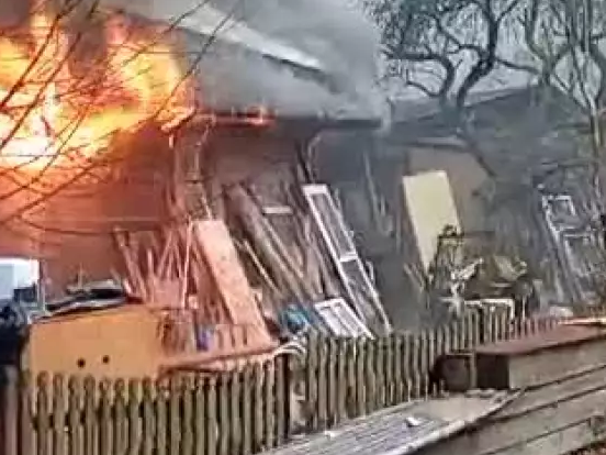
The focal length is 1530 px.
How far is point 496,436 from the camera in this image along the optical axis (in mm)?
7599

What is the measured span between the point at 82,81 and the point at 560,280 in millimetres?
7177

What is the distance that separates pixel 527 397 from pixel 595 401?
867 millimetres

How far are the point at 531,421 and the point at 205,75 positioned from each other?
6998mm

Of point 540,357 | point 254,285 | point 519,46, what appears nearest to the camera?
point 540,357

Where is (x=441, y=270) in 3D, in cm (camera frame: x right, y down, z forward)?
(145, 45, 1594)

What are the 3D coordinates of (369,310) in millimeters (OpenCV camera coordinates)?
(650, 810, 14938)

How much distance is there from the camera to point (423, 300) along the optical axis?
51.9ft

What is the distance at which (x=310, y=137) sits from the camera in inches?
613

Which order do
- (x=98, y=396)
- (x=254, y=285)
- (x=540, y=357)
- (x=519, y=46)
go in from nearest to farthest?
(x=98, y=396) → (x=540, y=357) → (x=254, y=285) → (x=519, y=46)

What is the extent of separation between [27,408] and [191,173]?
8096 mm

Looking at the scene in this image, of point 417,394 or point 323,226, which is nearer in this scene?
point 417,394

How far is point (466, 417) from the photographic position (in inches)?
287

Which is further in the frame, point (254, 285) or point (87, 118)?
point (254, 285)

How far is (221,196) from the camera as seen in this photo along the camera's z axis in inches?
565

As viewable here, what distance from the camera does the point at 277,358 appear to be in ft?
24.3

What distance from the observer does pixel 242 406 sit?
7044 millimetres

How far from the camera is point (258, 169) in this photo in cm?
1499

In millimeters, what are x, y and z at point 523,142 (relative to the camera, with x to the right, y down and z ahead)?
(2692, -1041, 18638)

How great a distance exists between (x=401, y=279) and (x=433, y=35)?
3.83 metres

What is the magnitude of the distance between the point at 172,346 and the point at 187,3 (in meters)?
4.86

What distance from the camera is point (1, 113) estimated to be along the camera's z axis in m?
9.93

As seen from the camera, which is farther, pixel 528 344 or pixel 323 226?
pixel 323 226
